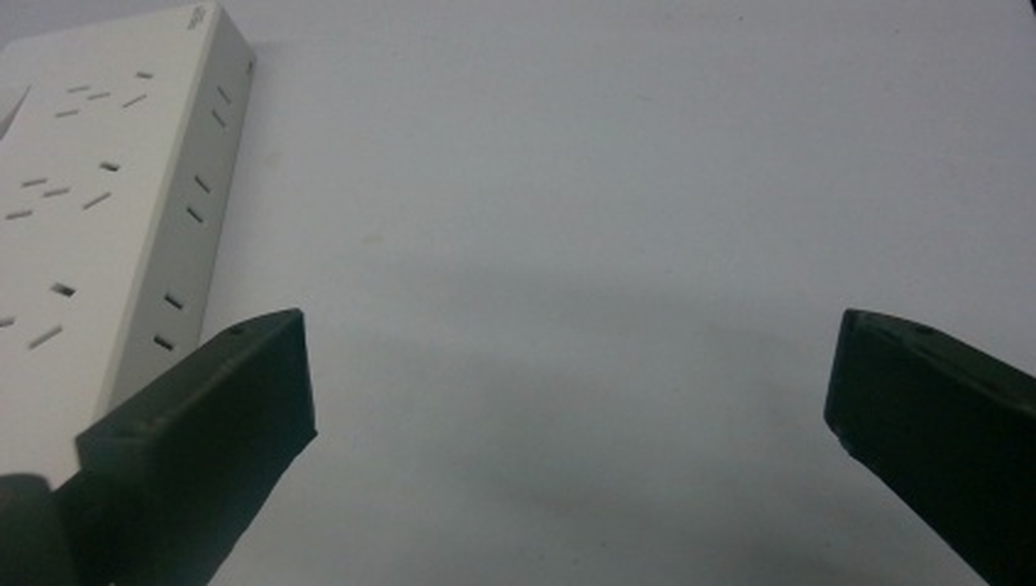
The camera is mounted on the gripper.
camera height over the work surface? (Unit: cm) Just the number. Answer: 12.5
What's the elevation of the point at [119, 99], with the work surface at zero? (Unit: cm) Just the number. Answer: 2.5
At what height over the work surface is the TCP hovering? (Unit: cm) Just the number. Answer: 2.5
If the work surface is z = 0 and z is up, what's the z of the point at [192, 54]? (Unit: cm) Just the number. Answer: 2.4
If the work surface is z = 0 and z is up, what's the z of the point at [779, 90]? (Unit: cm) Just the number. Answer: 0.0
